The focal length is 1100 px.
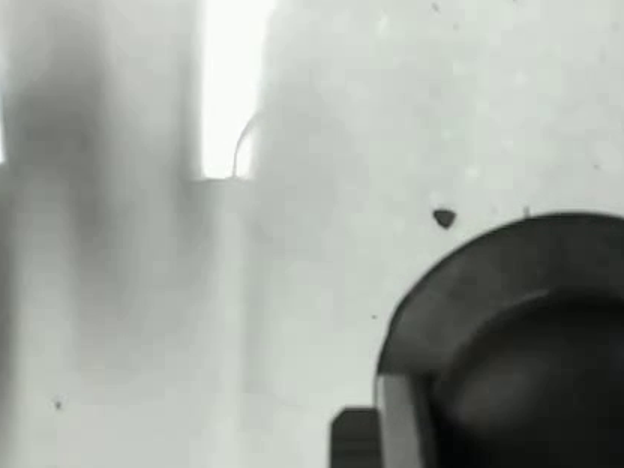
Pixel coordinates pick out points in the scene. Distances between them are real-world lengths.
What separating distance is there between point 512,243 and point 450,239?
0.11m

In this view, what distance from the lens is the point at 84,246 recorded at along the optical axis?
331mm

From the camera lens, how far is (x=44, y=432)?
1.118 feet

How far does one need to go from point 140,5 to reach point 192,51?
0.072 feet

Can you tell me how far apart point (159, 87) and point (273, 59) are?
3.6 centimetres

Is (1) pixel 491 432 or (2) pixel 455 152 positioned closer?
(1) pixel 491 432

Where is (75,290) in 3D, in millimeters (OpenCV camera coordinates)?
(-70, 17, 333)

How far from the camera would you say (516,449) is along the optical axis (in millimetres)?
157

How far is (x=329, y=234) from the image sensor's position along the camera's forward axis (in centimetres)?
30.3

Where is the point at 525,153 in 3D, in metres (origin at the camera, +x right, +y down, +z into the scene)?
(0.055, -0.021, 0.283)

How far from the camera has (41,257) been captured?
1.104 ft

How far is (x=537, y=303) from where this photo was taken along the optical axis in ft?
0.54

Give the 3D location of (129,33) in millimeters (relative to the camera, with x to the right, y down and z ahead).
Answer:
(-52, -57, 325)

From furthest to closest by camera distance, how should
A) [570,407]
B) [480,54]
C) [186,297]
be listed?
[186,297] → [480,54] → [570,407]

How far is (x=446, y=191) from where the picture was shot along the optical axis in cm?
29.1

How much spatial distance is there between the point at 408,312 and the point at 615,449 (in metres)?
0.04

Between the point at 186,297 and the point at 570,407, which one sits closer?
the point at 570,407

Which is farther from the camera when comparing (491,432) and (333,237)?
(333,237)

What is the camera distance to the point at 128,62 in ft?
1.07

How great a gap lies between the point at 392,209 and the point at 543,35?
0.195 ft

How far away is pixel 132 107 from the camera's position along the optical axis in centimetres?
32.4

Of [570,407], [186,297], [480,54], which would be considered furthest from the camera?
[186,297]

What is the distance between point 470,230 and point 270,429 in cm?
8.2
